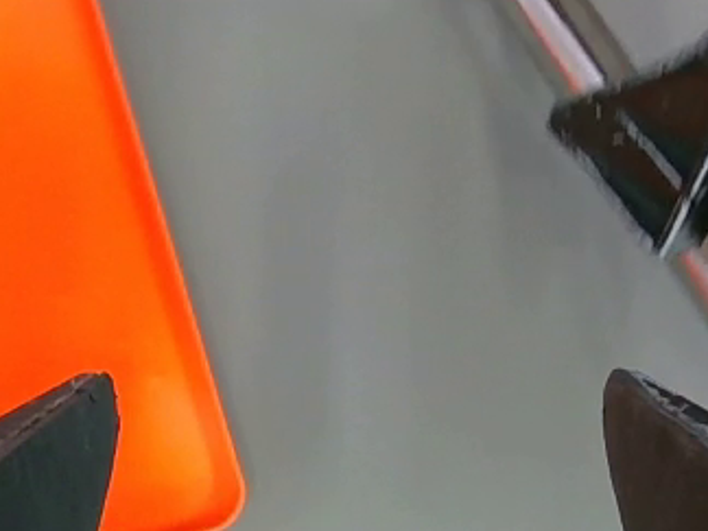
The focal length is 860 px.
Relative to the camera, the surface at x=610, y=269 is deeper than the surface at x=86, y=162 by 2.3 in.
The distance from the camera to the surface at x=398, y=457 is 13.7 in.
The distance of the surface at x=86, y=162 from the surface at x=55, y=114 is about 0.9 in.
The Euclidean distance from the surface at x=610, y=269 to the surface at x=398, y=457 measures 5.2 in.
